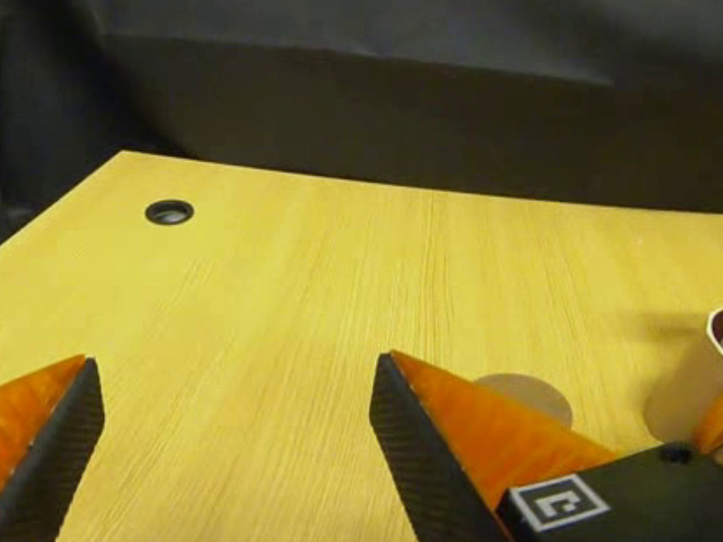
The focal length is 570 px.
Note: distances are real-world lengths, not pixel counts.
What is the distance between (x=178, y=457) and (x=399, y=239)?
313mm

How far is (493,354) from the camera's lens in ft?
1.361

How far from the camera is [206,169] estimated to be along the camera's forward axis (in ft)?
2.032

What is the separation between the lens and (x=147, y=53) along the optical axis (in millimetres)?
560

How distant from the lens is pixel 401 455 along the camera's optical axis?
0.140 metres

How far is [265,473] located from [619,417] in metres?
0.241

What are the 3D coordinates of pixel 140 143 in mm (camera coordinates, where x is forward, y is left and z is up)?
(654, 282, 180)

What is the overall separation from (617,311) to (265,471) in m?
0.325

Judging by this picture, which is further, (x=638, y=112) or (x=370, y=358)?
(x=638, y=112)

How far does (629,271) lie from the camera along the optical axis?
1.680 ft

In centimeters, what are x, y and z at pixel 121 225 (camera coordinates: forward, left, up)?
(50.4, 23.2, 4.4)

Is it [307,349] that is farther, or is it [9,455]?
[307,349]

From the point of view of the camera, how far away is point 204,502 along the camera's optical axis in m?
0.288

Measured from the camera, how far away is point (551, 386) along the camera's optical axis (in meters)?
0.385

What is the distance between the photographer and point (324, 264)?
0.494m

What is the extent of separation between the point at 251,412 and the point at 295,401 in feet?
0.097

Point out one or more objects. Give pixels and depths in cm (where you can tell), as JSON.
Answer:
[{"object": "cup", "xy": [715, 351]}, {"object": "wooden desktop", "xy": [253, 290], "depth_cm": 45.3}, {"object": "coaster", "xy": [532, 394]}]

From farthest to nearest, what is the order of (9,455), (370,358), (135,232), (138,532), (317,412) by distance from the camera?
(135,232)
(370,358)
(317,412)
(138,532)
(9,455)
